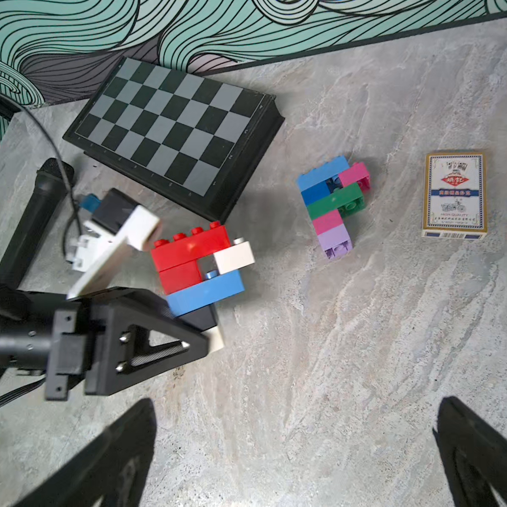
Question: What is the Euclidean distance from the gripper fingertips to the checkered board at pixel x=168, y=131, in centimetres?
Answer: 43.0 cm

